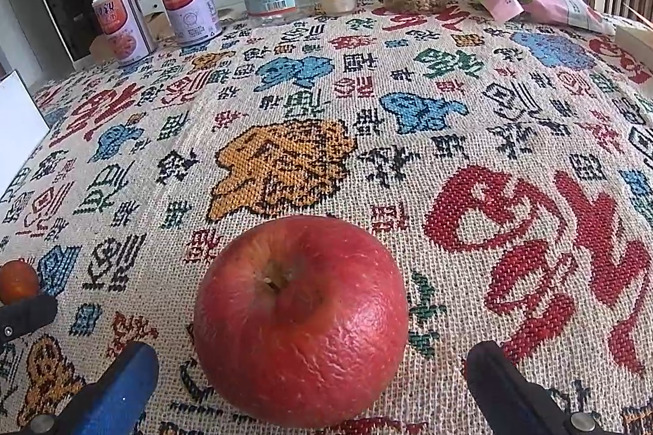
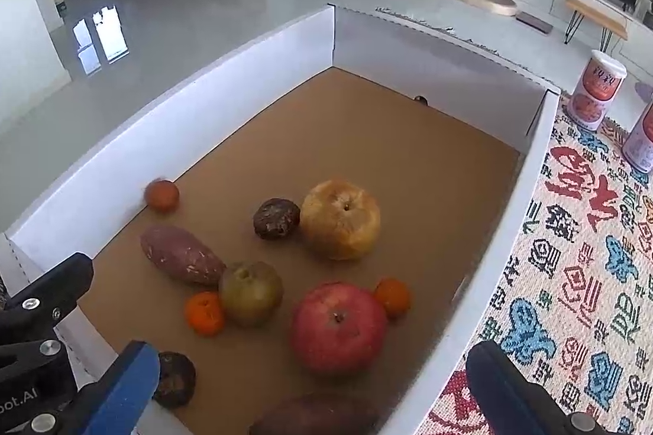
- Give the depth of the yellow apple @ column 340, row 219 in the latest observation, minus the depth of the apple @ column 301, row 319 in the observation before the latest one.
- 18.1 cm.
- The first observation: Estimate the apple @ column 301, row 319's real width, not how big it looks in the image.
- About 6.4 cm.
